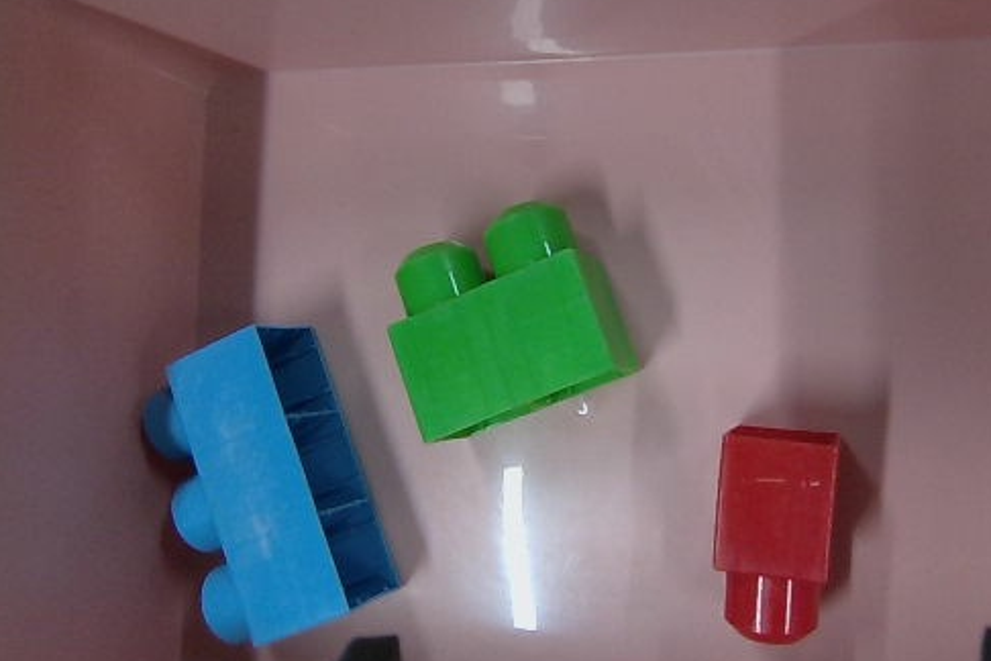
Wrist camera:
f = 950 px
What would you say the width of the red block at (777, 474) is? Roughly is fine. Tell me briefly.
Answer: I'd estimate 0.03 m.
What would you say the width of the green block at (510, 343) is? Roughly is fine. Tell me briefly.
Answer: I'd estimate 0.07 m.
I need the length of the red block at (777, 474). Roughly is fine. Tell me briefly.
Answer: Roughly 0.06 m.
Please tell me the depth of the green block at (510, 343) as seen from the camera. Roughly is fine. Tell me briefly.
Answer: That's 0.28 m.
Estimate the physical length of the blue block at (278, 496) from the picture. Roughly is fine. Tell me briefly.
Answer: Looks like 0.09 m.
